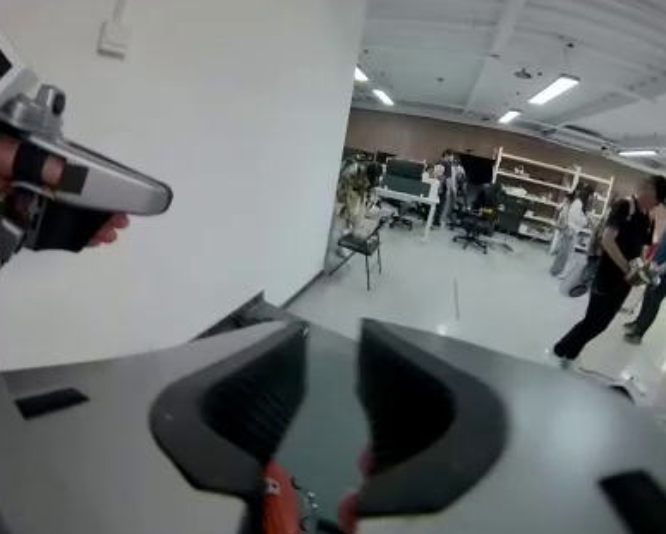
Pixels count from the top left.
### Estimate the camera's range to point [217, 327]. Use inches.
~57.3 in

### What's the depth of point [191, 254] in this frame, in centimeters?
~110.0 cm

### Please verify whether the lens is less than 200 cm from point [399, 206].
No

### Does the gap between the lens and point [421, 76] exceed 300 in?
No

